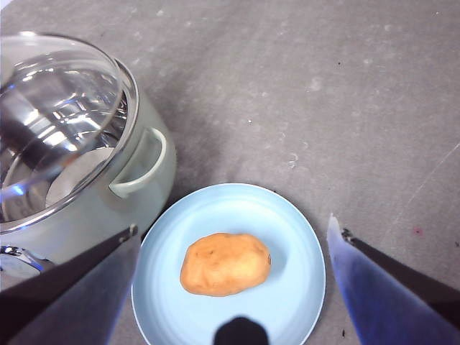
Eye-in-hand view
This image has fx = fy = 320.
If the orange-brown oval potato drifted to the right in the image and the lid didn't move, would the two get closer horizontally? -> no
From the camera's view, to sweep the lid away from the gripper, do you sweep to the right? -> no
